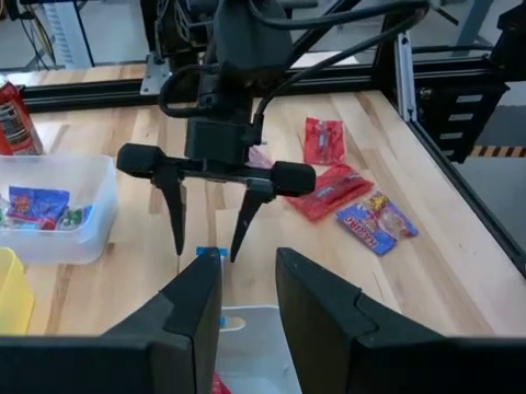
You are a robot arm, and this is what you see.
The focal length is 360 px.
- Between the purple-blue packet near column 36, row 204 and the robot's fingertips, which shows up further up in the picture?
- In the picture, the purple-blue packet near column 36, row 204 appears further up.
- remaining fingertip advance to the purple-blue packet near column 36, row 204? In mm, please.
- Along the tool axis, the purple-blue packet near column 36, row 204 sits beyond the tool tip by 316 mm.
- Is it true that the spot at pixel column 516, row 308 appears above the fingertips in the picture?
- No.
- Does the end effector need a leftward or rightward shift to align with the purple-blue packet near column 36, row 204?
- To grasp the purple-blue packet near column 36, row 204, the jaws have to slide left.
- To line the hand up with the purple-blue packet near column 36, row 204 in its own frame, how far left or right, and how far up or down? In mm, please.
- The sideways and vertical offset from the gripper's axis to the purple-blue packet near column 36, row 204 is 236 mm left and 99 mm down.
